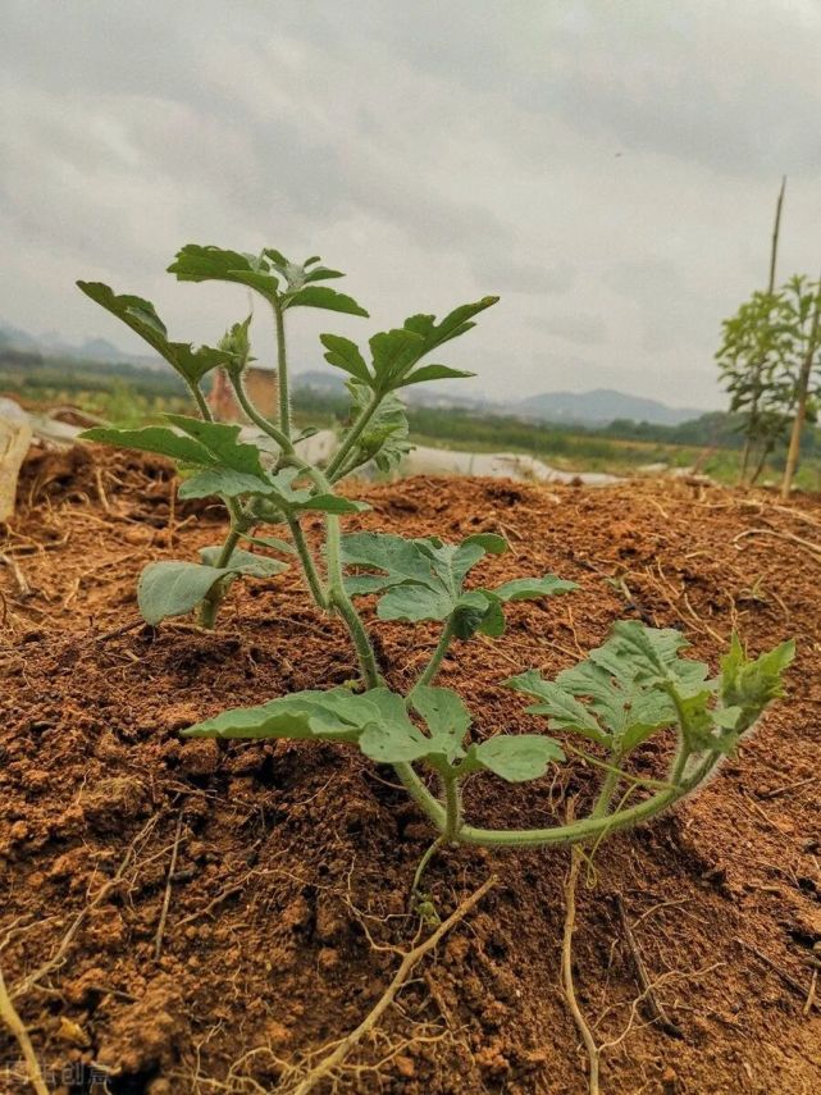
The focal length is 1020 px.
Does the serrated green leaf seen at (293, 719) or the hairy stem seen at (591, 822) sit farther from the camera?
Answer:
The hairy stem is farther.
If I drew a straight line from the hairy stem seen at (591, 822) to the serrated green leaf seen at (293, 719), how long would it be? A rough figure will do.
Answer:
I'd say 12 cm.
